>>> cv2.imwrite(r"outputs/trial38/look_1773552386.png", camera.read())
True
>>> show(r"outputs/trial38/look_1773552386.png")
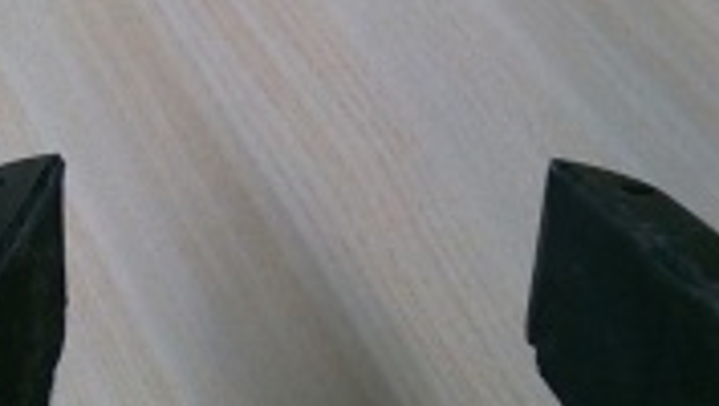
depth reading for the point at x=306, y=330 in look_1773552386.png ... 149 millimeters
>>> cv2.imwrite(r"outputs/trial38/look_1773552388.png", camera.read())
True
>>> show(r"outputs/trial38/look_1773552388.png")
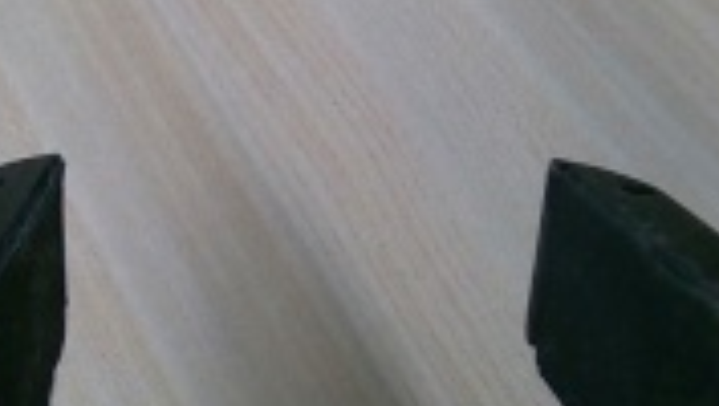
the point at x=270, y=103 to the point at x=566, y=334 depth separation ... 64 millimeters
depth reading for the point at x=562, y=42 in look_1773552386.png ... 163 millimeters
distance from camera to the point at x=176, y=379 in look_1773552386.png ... 146 millimeters
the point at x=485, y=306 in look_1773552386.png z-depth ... 151 millimeters
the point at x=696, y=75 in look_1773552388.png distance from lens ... 166 millimeters
